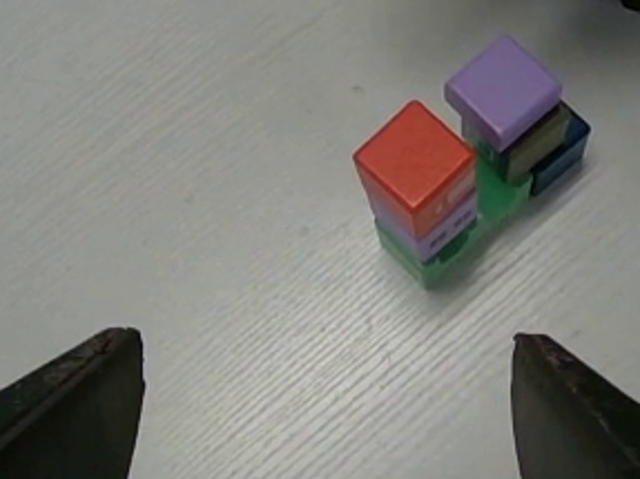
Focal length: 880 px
Input: Stitching this image onto the left end of a panorama, would the purple cube at (500, 90) sit nearer the stitch line than the far edge?
Output: yes
Input: Suppose the image is cut in two down the middle and only the left piece is saved. Is the dark blue block at (565, 157) in the saved piece?
Output: no
